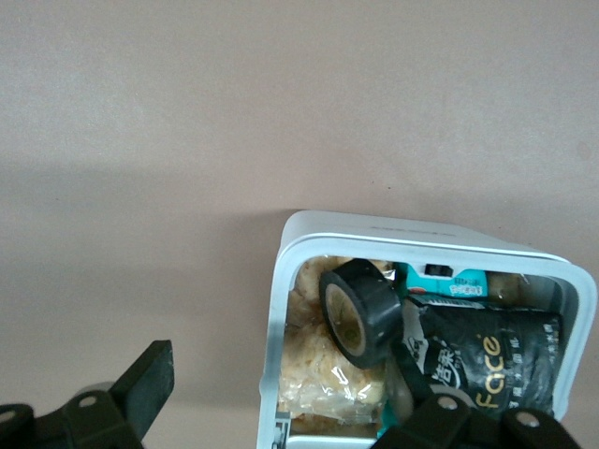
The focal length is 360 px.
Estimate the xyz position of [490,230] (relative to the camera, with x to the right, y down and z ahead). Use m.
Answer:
(0.146, 0.002, 0.280)

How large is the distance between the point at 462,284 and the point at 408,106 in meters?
0.144

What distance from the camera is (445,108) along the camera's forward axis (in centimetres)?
26.2

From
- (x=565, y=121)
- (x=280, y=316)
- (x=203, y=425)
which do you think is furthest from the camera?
(x=203, y=425)

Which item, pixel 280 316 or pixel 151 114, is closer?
pixel 280 316

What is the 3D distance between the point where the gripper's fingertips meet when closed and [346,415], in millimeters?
58

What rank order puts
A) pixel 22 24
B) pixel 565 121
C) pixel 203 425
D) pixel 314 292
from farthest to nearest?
pixel 203 425
pixel 565 121
pixel 22 24
pixel 314 292

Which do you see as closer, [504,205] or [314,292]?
[314,292]

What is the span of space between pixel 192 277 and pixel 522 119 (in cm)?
27.4

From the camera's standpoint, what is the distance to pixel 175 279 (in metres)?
0.279

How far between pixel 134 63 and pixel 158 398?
0.724 feet

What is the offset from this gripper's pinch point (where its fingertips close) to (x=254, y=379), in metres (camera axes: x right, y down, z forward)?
(-0.029, 0.062, 0.133)

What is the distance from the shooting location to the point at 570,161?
27.2cm

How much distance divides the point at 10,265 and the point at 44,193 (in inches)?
2.49

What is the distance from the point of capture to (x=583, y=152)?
271 millimetres

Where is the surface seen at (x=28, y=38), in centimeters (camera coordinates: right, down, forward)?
(-18.5, -12.8, 24.4)

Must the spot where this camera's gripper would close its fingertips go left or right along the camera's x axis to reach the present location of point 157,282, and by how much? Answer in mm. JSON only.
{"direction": "left", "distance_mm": 101}

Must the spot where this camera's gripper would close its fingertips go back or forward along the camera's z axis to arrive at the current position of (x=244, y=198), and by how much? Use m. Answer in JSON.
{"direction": "forward", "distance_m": 0.105}

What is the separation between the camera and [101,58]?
0.812 ft

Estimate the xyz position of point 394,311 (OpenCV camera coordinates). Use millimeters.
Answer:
(40, 36, 158)

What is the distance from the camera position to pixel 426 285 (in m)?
0.176

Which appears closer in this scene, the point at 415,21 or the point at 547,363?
the point at 547,363

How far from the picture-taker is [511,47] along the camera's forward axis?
0.255 metres

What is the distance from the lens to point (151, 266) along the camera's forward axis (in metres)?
0.276

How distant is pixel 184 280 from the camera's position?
0.279 meters

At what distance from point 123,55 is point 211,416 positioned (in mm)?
287

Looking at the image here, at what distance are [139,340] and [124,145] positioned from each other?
0.151m
